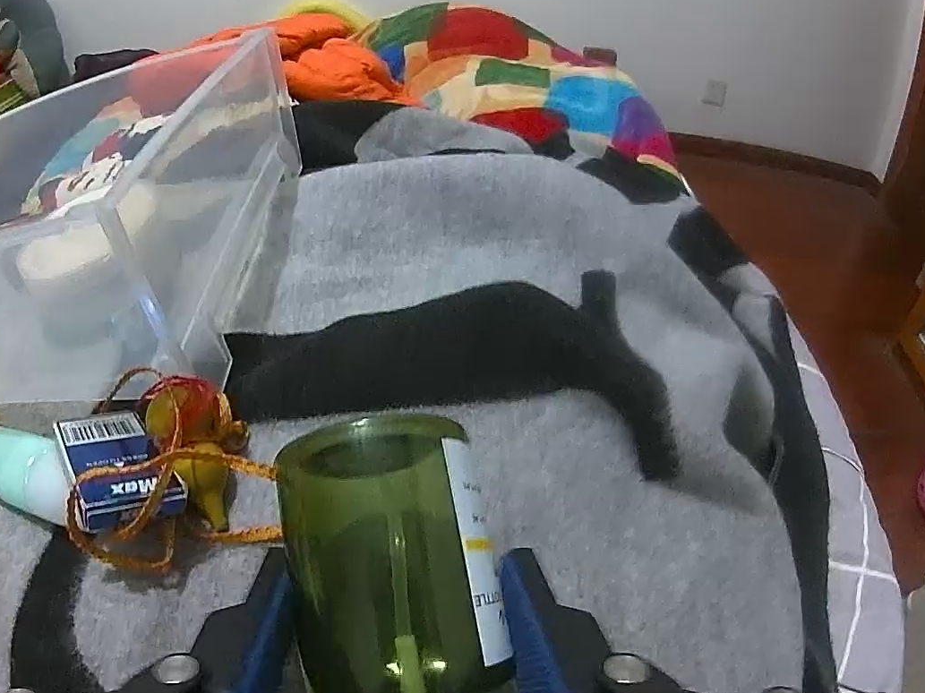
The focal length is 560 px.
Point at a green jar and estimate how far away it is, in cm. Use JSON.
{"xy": [382, 509], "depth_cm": 9.6}
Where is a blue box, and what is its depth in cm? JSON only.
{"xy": [98, 440], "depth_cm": 13.8}
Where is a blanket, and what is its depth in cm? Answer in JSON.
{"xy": [665, 493], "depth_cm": 13.6}
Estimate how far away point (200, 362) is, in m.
0.15
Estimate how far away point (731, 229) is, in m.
1.27
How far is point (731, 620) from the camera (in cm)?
11.4
